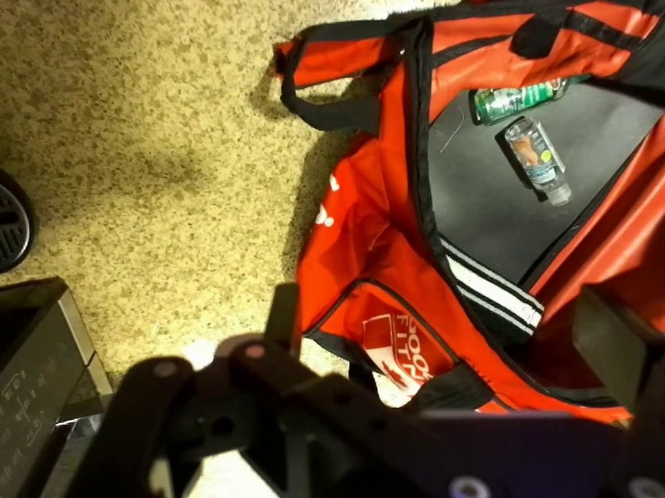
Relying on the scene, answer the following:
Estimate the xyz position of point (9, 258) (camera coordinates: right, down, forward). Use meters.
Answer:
(-0.275, 0.008, 0.441)

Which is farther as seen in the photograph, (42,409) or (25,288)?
(25,288)

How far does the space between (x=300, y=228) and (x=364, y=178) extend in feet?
0.370

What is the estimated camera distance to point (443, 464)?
0.073m

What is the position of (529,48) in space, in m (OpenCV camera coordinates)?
(0.178, -0.181, 0.454)

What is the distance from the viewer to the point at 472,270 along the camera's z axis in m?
0.488

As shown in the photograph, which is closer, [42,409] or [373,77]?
[42,409]

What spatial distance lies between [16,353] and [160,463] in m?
0.362

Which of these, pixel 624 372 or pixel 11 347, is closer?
pixel 624 372

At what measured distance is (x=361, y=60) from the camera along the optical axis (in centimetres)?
46.0

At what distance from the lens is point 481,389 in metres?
0.396

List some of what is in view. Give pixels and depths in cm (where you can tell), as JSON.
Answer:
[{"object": "small clear plastic bottle", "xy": [535, 158]}, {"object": "green plastic bottle", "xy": [515, 102], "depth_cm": 48.3}]

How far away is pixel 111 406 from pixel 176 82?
421 millimetres

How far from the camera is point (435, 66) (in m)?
0.449

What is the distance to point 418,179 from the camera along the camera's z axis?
423mm

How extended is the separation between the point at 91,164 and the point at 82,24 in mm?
120

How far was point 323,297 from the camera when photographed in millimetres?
521

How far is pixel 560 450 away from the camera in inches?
3.41
